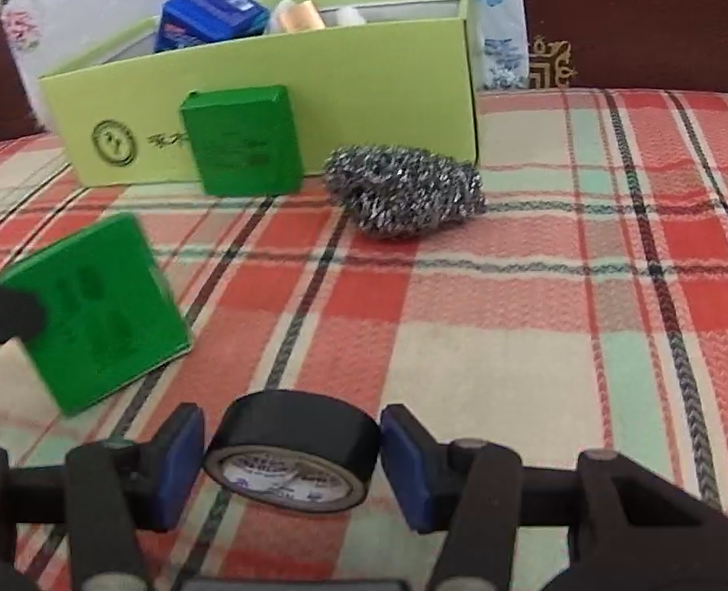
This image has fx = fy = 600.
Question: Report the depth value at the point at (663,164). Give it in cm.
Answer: I'd say 31.3 cm.

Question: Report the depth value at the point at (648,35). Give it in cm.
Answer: I'd say 39.5 cm.

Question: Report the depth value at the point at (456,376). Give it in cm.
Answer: I'd say 21.6 cm.

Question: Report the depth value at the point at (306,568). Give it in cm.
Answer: I'd say 15.9 cm.

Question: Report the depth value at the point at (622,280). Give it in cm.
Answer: I'd say 24.6 cm.

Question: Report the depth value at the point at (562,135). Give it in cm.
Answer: I'd say 35.2 cm.

